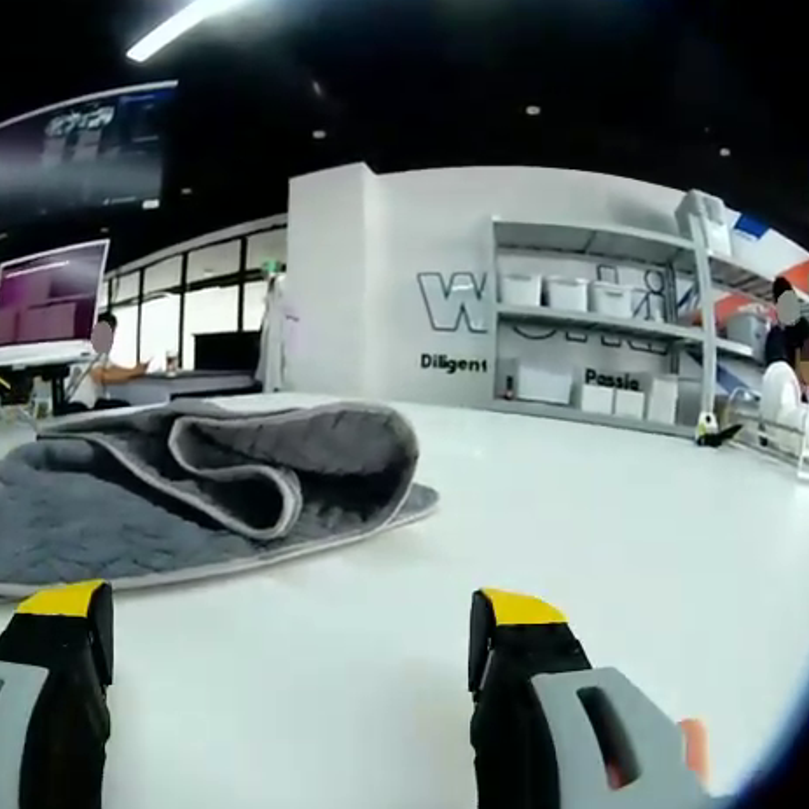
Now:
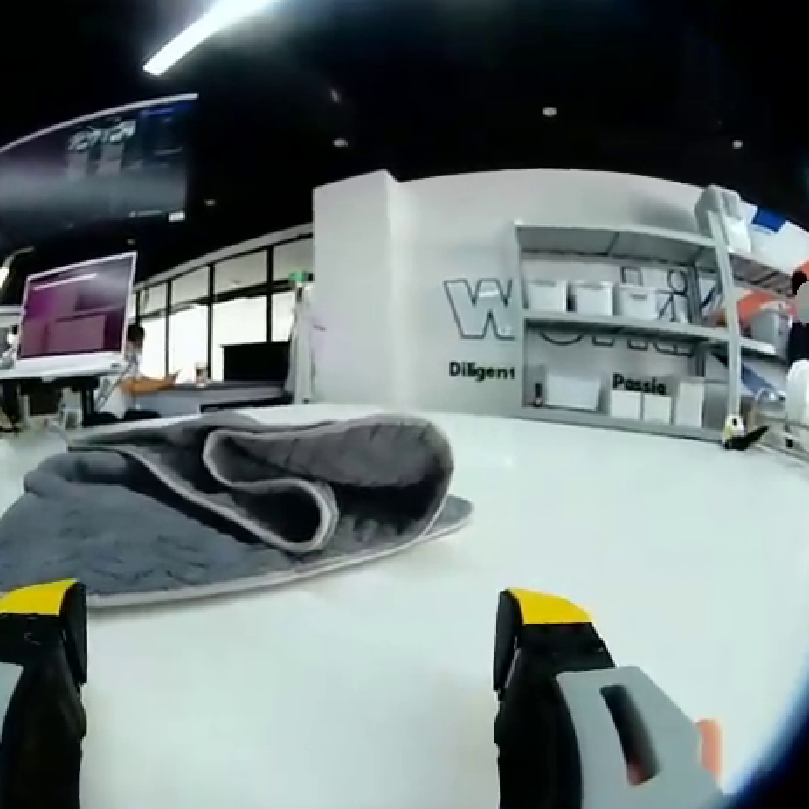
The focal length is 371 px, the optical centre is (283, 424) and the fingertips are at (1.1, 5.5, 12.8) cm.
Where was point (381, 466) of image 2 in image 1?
[346, 453]
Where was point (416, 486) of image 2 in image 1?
[381, 474]
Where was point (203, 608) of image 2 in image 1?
[167, 595]
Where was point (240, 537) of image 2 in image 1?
[204, 523]
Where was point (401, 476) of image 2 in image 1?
[365, 463]
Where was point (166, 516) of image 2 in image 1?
[133, 503]
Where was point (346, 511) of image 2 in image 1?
[310, 497]
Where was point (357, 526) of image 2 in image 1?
[321, 513]
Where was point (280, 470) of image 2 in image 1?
[245, 457]
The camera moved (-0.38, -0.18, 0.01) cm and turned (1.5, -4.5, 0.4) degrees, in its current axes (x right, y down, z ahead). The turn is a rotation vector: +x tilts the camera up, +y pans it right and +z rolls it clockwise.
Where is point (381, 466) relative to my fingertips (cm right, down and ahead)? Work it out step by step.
Match in image 1: (346, 453)
Lens distortion: small
Without the rotation = (346, 453) rotated by (-1.5, 4.5, -0.4) degrees = (377, 463)
Disparity in x = 377 - 381 = -4 px, too small to triangulate
Depth ~ 23.6 cm
Right of the camera ~ 6.4 cm
Down from the camera ~ 2.7 cm
Offset = (right, down, depth) - fingertips = (6.4, 2.7, 23.6) - (1.1, 5.5, 12.8) = (5.3, -2.8, 10.8) cm
Would closing now pinch that exact spot? no
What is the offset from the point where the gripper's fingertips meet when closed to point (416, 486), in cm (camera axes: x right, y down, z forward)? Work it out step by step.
Match in image 1: (381, 474)
Lens distortion: small
Without the rotation = (381, 474) rotated by (-1.5, 4.5, -0.4) degrees = (414, 484)
Disparity in x = 414 - 416 = -2 px, too small to triangulate
Depth ~ 23.8 cm
Right of the camera ~ 9.0 cm
Down from the camera ~ 4.2 cm
Offset = (right, down, depth) - fingertips = (9.0, 4.2, 23.8) - (1.1, 5.5, 12.8) = (7.9, -1.3, 11.0) cm
Would closing now pinch that exact spot? no
